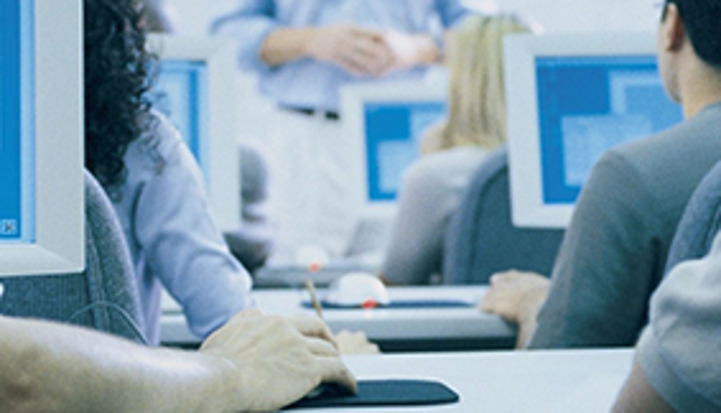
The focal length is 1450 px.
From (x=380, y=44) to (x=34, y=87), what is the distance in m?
3.10

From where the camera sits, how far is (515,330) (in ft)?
7.16

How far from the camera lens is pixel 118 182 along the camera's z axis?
1.70 m

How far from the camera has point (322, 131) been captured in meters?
4.38

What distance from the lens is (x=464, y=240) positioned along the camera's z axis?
2634 millimetres

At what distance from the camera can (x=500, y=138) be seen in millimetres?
3279

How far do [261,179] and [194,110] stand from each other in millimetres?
978

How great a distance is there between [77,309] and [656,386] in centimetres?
65

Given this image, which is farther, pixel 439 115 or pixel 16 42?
pixel 439 115

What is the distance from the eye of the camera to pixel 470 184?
2.60 m

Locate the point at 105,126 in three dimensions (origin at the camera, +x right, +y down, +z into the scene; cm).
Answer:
(-29, -9, 164)

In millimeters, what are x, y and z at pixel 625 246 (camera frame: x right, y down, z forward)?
(319, 47, 1759)

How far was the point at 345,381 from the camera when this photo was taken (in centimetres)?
108

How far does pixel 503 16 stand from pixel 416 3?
4.85 feet

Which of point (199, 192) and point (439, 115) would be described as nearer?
point (199, 192)

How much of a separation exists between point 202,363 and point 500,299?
1.23 metres

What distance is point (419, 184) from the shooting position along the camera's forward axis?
9.50 feet

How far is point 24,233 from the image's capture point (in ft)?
4.21

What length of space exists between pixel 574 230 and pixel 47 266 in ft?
2.44

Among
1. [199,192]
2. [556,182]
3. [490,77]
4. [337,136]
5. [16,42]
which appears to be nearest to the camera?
[16,42]

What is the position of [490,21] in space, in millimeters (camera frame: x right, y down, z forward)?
(299, -425, 3331)

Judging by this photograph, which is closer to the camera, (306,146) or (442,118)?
(442,118)

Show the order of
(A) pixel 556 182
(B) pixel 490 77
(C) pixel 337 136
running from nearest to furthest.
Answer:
1. (A) pixel 556 182
2. (B) pixel 490 77
3. (C) pixel 337 136
